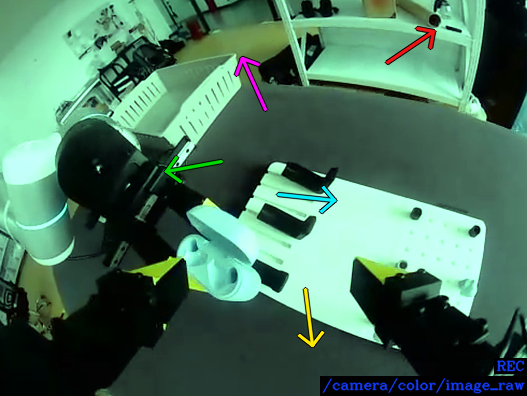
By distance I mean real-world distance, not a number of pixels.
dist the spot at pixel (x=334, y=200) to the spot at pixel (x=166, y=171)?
Roughly 184 mm.

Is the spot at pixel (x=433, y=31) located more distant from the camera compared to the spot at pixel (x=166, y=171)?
Yes.

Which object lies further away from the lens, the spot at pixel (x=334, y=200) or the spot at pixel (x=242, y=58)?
The spot at pixel (x=242, y=58).

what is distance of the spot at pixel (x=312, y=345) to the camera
Roughly 193 mm.

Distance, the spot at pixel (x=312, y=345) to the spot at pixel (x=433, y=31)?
Roughly 1325 mm.

